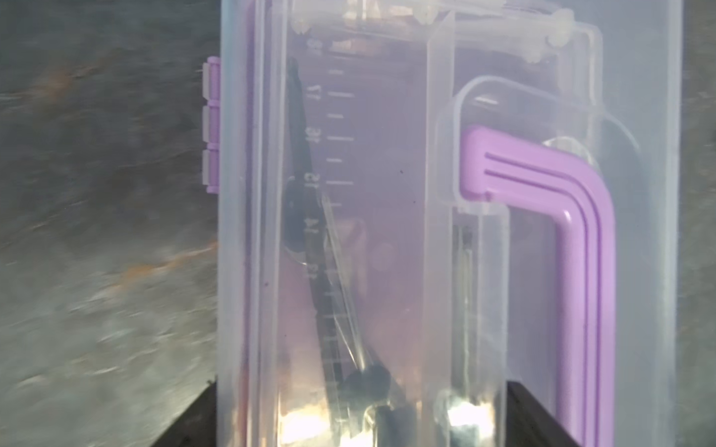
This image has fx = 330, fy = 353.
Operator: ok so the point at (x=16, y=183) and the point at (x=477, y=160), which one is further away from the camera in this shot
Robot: point at (x=16, y=183)
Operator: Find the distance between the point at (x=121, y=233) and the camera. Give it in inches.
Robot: 7.0
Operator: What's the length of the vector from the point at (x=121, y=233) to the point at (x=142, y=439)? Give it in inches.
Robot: 4.2
